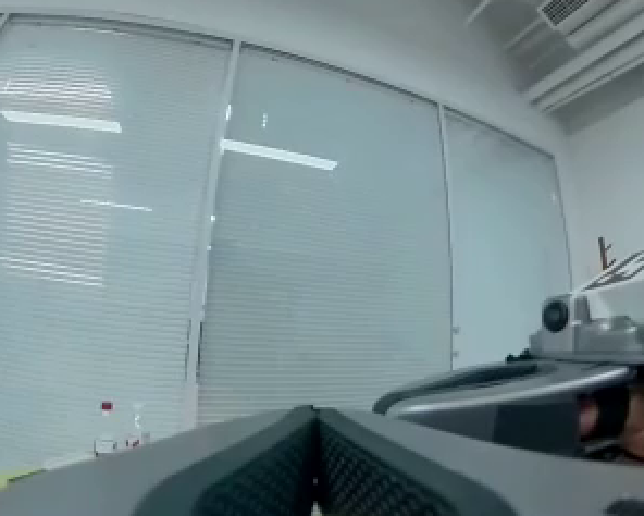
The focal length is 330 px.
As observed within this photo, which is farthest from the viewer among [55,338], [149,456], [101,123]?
[101,123]

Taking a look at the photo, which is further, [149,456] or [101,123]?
[101,123]

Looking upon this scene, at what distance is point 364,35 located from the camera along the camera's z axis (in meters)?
1.584

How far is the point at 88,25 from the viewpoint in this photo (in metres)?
1.080

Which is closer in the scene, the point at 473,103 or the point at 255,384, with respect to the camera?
the point at 255,384

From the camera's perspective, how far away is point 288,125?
133.5cm

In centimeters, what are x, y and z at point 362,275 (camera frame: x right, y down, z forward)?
(16.5, 7.2, 133.5)

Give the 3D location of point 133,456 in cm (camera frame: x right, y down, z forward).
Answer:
(-4.9, 5.2, 7.2)

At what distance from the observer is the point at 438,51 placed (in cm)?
178.1

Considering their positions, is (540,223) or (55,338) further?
(540,223)

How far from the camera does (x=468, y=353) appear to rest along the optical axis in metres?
1.458

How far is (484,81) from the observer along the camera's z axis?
1886 millimetres

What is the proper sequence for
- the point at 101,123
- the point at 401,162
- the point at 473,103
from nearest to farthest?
1. the point at 101,123
2. the point at 401,162
3. the point at 473,103

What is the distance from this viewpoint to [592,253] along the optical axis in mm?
1833

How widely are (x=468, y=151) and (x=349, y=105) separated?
741 millimetres

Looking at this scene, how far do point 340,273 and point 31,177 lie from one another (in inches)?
49.00

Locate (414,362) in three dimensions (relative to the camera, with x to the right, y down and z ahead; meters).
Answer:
(0.396, 0.449, 1.353)

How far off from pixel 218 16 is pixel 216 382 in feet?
5.258

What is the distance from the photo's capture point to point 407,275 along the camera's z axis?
1.412 m

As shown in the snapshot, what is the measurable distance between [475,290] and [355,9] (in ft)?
5.527

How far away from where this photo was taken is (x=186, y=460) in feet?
0.237

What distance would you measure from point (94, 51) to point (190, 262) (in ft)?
3.396

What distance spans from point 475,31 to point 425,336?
2198mm
